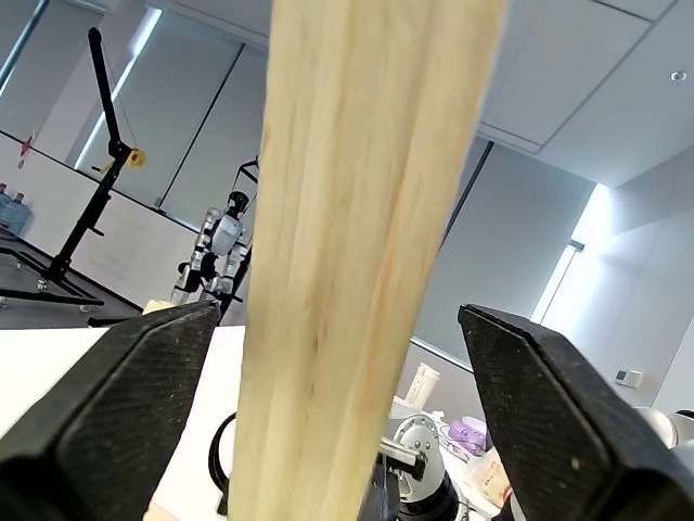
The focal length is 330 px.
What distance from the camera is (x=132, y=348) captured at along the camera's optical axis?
0.06 m

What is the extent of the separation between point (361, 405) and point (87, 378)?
57mm

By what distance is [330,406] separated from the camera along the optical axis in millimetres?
85

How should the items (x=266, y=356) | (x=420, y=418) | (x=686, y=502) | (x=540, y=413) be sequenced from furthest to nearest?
1. (x=420, y=418)
2. (x=266, y=356)
3. (x=540, y=413)
4. (x=686, y=502)

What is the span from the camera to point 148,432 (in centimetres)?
6.4

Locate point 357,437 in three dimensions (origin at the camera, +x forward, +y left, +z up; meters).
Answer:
(0.087, -0.003, -0.041)

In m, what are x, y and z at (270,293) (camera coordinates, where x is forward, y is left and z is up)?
(0.078, 0.018, -0.002)

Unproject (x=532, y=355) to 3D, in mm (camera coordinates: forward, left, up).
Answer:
(65, -37, -14)

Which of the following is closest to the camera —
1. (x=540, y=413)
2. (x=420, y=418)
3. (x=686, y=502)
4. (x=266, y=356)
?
(x=686, y=502)

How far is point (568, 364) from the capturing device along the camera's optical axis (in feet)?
0.20

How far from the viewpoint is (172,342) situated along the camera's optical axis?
0.08 m

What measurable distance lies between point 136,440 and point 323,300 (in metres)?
0.04

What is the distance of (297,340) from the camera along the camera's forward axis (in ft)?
0.26

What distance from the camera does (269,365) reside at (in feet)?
0.27

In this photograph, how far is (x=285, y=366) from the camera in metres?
0.08

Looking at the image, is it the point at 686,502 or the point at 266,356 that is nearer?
the point at 686,502

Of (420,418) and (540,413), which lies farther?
(420,418)

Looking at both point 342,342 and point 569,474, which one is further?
point 342,342

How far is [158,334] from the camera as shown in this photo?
7.3 cm

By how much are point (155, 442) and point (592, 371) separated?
3.39 inches

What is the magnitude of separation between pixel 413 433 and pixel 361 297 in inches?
8.92
